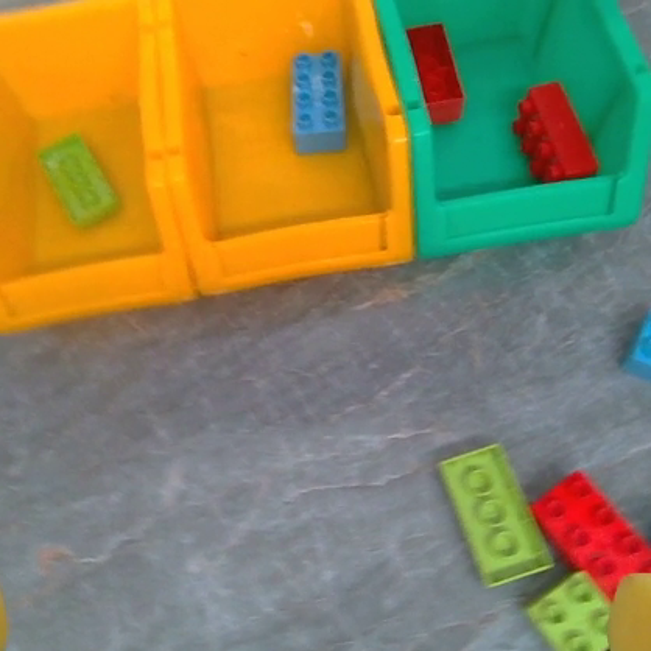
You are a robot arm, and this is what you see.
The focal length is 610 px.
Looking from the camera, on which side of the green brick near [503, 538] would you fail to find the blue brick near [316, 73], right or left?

right

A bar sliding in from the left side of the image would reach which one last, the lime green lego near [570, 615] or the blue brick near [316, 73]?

the lime green lego

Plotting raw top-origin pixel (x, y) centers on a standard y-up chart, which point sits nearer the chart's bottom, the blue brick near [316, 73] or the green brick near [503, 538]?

the blue brick

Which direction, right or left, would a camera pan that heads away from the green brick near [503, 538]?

left

